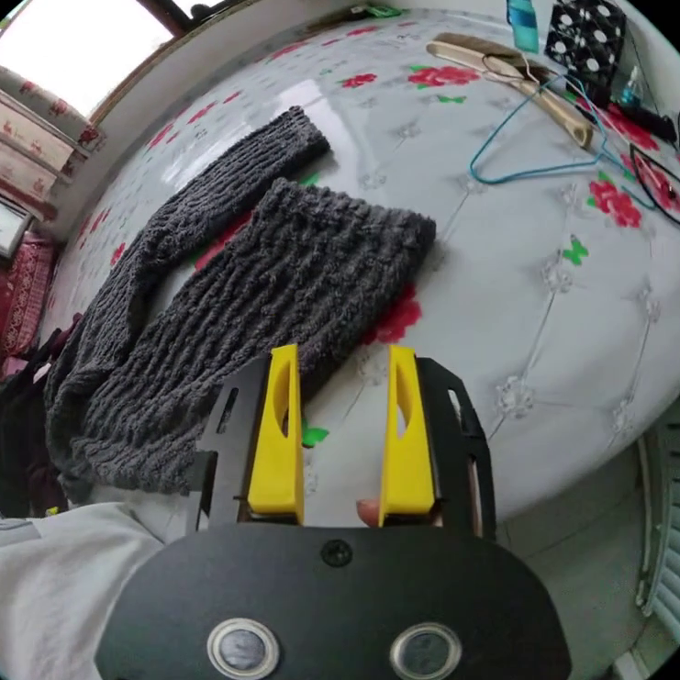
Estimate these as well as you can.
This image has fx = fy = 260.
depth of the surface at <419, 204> That's 28.8 cm.
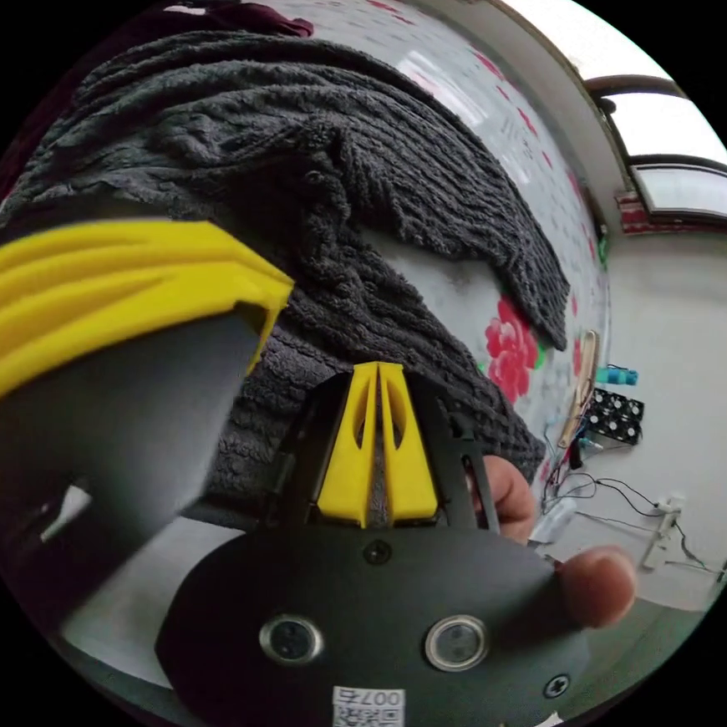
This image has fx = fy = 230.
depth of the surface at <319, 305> That's 19.0 cm.
